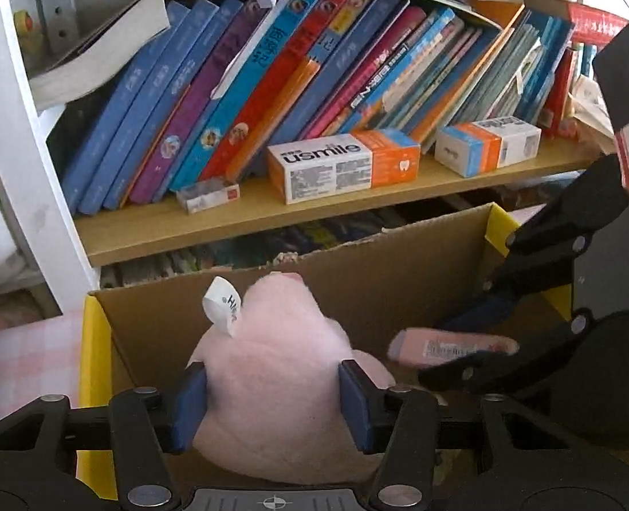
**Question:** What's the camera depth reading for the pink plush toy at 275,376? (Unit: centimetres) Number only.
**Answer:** 12.9

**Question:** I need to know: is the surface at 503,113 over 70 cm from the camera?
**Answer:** No.

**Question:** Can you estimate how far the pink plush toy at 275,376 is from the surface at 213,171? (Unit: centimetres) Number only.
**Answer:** 31.4

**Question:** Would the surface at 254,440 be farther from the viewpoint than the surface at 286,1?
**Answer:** No.

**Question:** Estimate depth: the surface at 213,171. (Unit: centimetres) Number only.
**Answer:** 40.6

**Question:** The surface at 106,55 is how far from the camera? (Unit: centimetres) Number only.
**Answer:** 27.2

